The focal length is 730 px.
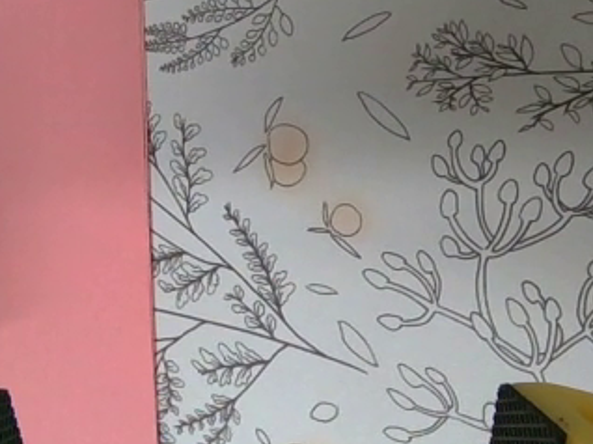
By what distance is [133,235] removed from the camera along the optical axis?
17.3 cm

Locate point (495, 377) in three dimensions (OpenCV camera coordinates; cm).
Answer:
(3.8, 3.0, 14.7)

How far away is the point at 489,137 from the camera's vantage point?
0.465ft

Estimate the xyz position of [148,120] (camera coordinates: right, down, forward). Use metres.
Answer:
(-0.035, -0.024, 0.168)

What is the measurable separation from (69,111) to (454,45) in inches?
3.63

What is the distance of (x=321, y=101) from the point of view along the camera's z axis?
15.3cm

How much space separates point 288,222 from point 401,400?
43 millimetres

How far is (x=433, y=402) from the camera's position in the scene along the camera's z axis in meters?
0.153

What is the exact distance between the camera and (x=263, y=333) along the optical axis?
0.164m

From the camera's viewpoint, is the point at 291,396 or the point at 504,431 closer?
the point at 504,431

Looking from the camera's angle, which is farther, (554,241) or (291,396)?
(291,396)

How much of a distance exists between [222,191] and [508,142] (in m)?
0.062

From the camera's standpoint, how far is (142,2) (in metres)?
0.165

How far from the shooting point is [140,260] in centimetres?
17.3

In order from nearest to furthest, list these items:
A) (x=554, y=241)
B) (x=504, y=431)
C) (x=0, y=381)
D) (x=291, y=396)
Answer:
(x=504, y=431) → (x=554, y=241) → (x=291, y=396) → (x=0, y=381)

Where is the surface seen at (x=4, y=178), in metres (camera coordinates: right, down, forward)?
(-0.074, -0.011, 0.180)

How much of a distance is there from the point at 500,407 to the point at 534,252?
0.168 feet

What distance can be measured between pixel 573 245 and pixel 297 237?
0.055 m

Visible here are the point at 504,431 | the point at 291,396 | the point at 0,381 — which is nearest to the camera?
the point at 504,431

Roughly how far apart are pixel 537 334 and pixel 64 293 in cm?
10.9

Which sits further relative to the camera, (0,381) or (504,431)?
(0,381)

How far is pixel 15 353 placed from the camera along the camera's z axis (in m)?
0.185

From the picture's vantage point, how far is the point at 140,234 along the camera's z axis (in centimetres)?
17.2
